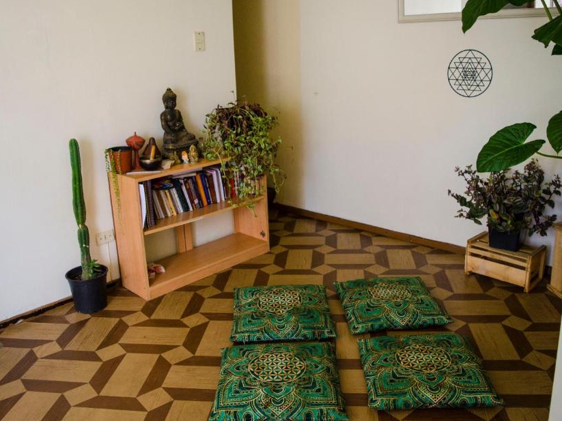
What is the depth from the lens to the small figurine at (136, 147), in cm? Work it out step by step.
Opposite edges: (141, 136), (133, 169)
Actual size across the line of sight: about 20.1 cm
Size in pixels = sqrt((141 - 133)^2 + (169 - 136)^2) = 34 px
Focal length: about 510 px
Depth = focal length * actual size / size in pixels = 510 * 20.1 / 34 = 301.5 cm
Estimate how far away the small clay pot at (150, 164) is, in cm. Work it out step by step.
Opposite edges: (139, 163), (162, 162)
Actual size across the line of sight: about 13.7 cm
Size in pixels = sqrt((162 - 139)^2 + (163 - 162)^2) = 23 px
Depth = focal length * actual size / size in pixels = 510 * 13.7 / 23 = 303.8 cm
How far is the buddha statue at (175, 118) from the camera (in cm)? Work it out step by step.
Opposite edges: (163, 94), (188, 148)
Actual size across the line of sight: about 37.8 cm
Size in pixels = sqrt((188 - 163)^2 + (148 - 94)^2) = 60 px
Depth = focal length * actual size / size in pixels = 510 * 37.8 / 60 = 321.3 cm
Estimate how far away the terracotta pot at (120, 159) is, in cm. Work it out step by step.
Opposite edges: (120, 146), (120, 173)
Actual size across the line of sight: about 16.3 cm
Size in pixels = 173 - 146 = 27 px
Depth = focal length * actual size / size in pixels = 510 * 16.3 / 27 = 307.9 cm
